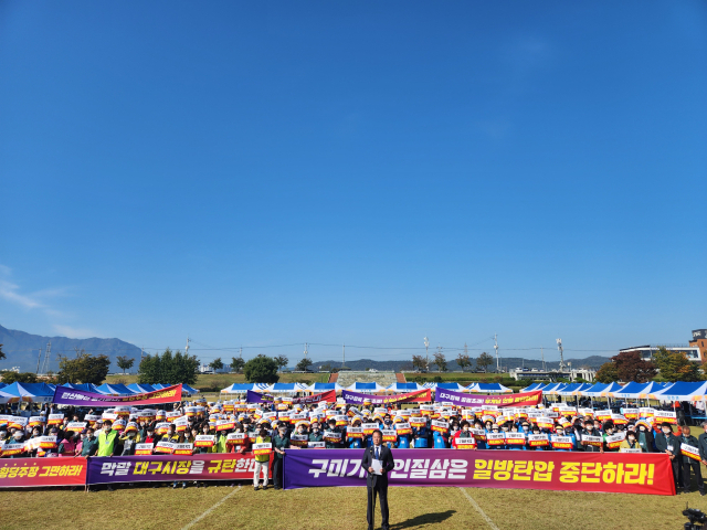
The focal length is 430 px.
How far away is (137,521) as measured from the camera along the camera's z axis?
9.60 meters

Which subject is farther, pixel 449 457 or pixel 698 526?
pixel 449 457

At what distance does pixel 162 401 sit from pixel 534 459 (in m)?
18.3

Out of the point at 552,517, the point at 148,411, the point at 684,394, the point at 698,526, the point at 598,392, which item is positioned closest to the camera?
the point at 698,526

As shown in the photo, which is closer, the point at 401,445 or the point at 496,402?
the point at 401,445

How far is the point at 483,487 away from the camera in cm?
1193

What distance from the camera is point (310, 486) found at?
40.0 feet

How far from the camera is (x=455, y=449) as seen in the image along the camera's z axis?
1198 centimetres

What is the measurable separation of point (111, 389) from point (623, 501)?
44412 mm

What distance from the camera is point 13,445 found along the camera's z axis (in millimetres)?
13766

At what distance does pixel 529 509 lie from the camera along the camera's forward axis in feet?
33.0

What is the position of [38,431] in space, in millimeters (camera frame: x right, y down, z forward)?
(-11770, 6205, 16016)

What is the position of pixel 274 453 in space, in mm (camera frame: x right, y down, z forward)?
(-2347, 5596, 12750)

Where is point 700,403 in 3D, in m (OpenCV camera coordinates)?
(28.64, 11.43, 35.38)

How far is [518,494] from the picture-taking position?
11.4 meters

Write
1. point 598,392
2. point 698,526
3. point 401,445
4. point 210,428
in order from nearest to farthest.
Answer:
point 698,526 → point 401,445 → point 210,428 → point 598,392

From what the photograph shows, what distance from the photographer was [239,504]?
10883 mm

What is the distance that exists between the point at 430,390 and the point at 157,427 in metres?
17.8

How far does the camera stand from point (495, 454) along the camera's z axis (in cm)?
1191

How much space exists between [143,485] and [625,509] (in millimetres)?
13120

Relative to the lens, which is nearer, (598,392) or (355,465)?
(355,465)

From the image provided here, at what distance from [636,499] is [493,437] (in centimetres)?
399

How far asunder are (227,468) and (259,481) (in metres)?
1.05
